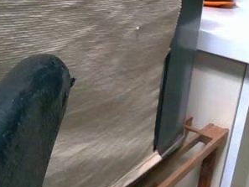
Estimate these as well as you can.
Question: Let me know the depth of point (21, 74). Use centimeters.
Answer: About 8.2 centimeters from the camera.

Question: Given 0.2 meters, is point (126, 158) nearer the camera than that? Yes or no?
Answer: no

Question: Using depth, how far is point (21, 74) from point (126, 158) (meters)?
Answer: That's roughly 0.303 meters.

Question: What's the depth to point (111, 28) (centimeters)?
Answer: That's 28.0 centimeters.

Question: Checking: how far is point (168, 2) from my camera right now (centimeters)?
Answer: The camera is 33.3 centimeters from point (168, 2).

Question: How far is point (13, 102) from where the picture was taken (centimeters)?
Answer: The depth is 7.1 centimeters.

